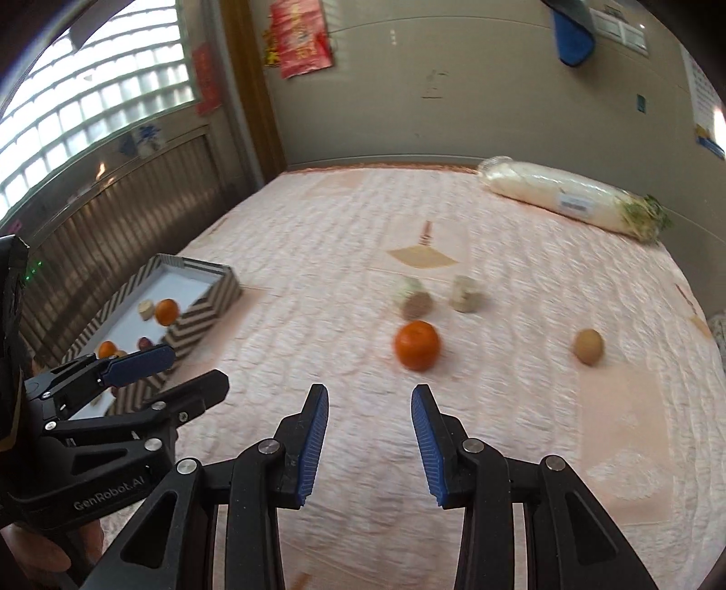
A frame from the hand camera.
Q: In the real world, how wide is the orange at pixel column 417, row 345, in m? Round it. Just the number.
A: 0.03
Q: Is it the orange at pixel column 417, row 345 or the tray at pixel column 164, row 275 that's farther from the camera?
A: tray
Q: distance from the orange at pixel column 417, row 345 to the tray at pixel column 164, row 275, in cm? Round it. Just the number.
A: 41
